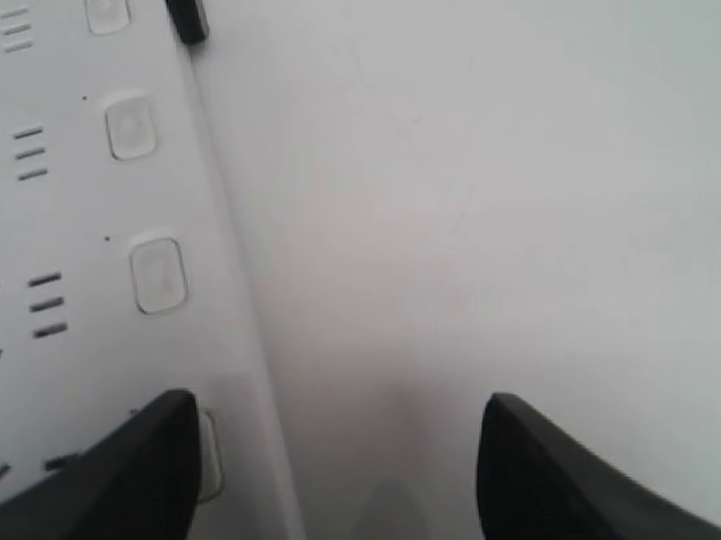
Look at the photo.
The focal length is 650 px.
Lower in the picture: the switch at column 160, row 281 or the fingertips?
the fingertips
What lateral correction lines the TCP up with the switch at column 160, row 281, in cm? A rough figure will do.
left: 4 centimetres
